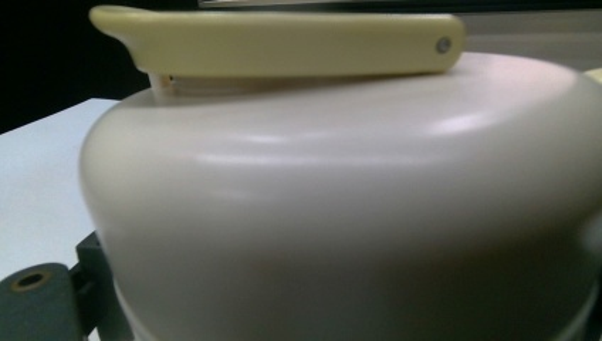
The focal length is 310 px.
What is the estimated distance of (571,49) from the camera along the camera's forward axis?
109.1cm

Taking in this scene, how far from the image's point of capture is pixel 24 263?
0.21m

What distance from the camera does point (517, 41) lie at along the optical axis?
44.94 inches

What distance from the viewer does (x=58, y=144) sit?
1.235 feet

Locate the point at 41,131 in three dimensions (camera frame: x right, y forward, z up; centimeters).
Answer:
(-35.1, 41.5, 5.2)

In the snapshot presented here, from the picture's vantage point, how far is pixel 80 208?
0.26 meters

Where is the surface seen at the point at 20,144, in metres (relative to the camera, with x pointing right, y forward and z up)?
(-0.350, 0.383, 0.032)

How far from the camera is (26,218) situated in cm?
25.5

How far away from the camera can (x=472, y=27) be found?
1.17m

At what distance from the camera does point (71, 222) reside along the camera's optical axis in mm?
246

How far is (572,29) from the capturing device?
1060 mm

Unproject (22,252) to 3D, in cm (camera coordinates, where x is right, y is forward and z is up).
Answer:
(-20.1, 22.1, -5.9)
